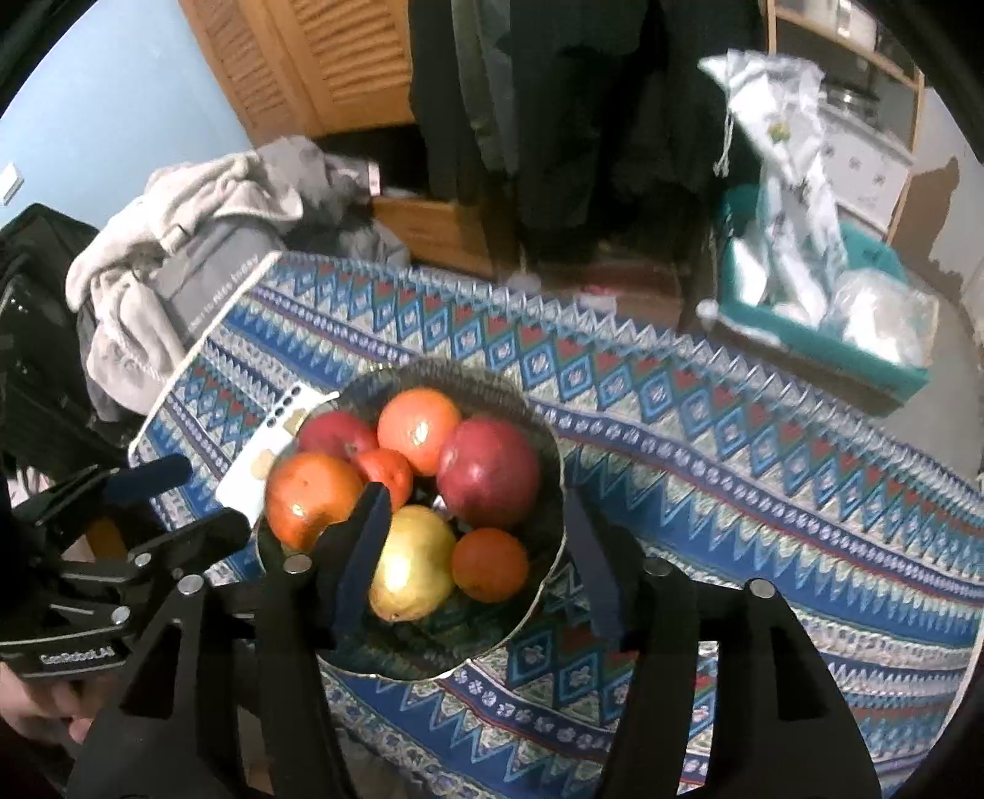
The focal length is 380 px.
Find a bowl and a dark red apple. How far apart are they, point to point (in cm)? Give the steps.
Bowl: at (428, 647), depth ≈ 22.6 cm
Dark red apple: at (490, 467), depth ≈ 22.5 cm
Difference in the image plane ≈ 14.2 cm
Depth difference = 22.6 − 22.5 = 0.1 cm
Straight-line distance = √(difference in the image plane² + depth difference²) = √(14.2² + 0.1²) = 14.2 cm
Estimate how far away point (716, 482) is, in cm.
23.1
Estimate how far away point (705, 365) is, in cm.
26.6
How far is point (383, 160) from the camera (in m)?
0.821
